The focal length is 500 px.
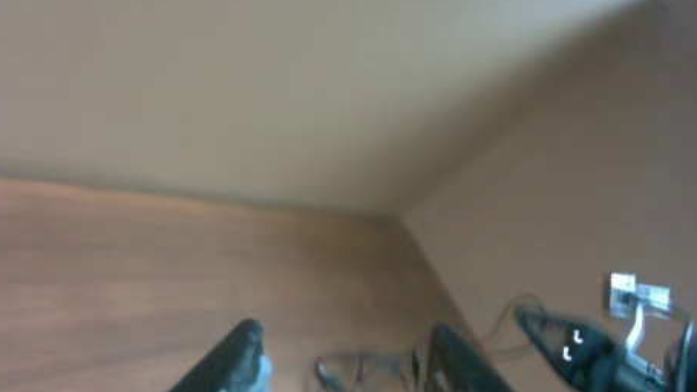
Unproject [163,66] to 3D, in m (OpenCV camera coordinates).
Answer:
(-0.204, -0.143, 0.540)

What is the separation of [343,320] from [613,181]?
0.612 m

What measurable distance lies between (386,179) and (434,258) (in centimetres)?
27.5

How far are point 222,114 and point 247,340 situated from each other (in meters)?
0.600

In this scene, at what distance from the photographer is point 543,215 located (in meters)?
1.068

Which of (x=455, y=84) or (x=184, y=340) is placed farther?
(x=455, y=84)

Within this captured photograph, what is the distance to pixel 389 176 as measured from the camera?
1036 millimetres

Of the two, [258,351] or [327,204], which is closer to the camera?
[258,351]

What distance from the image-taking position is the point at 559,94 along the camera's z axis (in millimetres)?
1063

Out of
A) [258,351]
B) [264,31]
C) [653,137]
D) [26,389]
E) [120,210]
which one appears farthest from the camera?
[653,137]

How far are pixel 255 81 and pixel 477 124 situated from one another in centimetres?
56.0

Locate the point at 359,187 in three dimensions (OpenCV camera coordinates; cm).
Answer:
(2.1, -1.8, 101.1)

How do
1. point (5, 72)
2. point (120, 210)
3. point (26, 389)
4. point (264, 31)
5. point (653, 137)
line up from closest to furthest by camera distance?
1. point (26, 389)
2. point (5, 72)
3. point (264, 31)
4. point (120, 210)
5. point (653, 137)

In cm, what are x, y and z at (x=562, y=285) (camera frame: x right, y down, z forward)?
(44.3, 18.4, 103.1)

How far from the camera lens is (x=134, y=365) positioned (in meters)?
0.514

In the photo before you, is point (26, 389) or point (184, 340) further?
point (184, 340)

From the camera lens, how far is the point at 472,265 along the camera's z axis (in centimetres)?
114.8

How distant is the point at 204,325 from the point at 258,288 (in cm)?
12.1

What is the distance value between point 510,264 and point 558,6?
54.8 centimetres

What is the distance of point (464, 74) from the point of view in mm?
847

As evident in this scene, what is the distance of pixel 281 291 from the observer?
0.748 meters

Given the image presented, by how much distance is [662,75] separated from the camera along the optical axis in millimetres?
945

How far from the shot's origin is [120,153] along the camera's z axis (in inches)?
24.32
